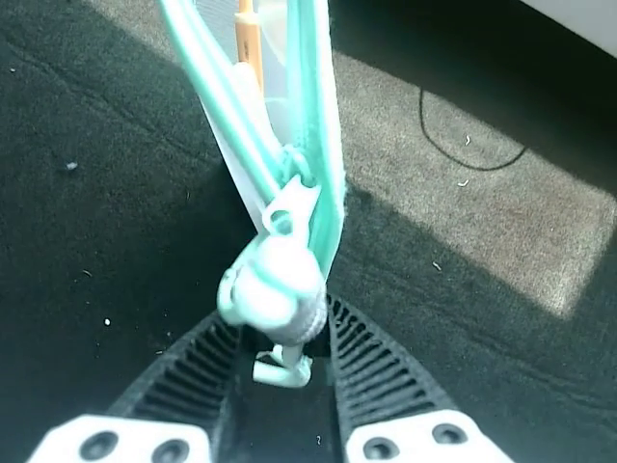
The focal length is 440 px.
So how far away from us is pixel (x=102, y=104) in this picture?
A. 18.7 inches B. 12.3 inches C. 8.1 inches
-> B.
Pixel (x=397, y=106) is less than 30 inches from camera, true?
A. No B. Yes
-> B.
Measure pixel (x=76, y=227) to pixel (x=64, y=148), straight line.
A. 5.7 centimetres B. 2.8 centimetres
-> A.
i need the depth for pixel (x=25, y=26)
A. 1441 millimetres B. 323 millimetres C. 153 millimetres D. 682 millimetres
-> B.
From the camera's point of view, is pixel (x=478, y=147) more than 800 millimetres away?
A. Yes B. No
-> B.
